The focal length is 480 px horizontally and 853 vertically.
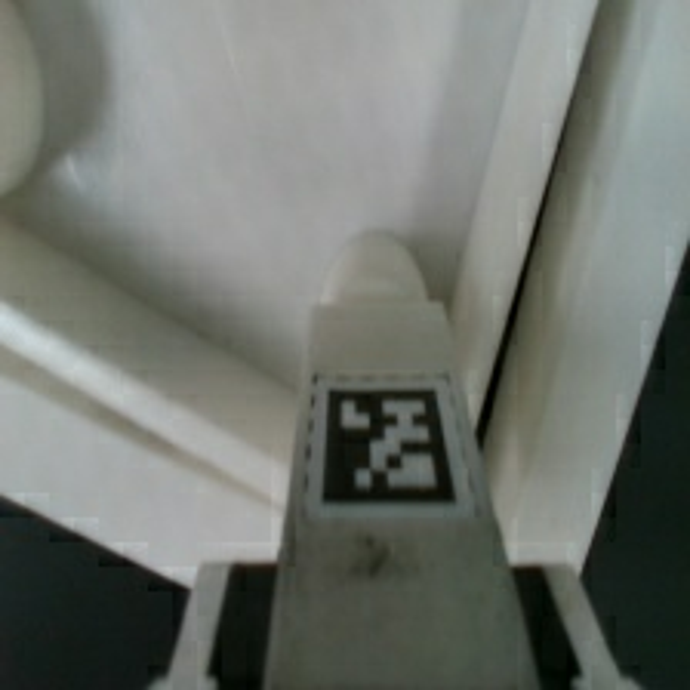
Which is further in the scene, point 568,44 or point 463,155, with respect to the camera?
point 463,155

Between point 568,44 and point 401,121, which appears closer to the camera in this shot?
point 568,44

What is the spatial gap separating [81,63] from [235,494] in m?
0.075

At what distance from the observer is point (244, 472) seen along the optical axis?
125 mm

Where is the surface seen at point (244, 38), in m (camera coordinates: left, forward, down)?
(0.027, 0.123, -0.043)

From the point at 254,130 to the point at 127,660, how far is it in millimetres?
118

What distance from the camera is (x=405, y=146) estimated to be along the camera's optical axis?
0.126m

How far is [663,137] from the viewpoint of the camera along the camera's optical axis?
0.105m

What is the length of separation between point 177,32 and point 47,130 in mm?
39

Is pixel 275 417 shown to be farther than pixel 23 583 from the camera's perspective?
No

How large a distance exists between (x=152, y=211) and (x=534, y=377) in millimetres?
103

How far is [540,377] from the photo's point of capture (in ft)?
0.387

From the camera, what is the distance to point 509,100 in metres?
0.120

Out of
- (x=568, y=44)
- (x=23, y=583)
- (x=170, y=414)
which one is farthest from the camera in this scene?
(x=23, y=583)

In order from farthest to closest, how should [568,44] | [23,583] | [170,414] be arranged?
[23,583], [170,414], [568,44]

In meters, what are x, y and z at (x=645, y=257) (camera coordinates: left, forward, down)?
(-0.066, 0.110, -0.010)

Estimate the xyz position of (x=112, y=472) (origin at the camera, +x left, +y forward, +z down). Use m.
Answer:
(0.062, 0.128, 0.020)

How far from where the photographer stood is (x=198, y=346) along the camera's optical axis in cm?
13.5

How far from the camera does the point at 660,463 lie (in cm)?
15.1

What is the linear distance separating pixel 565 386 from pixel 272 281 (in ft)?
0.251

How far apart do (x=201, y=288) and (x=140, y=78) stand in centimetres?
3.4

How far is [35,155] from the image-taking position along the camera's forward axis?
0.124 meters

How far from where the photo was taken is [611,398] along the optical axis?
0.117 m
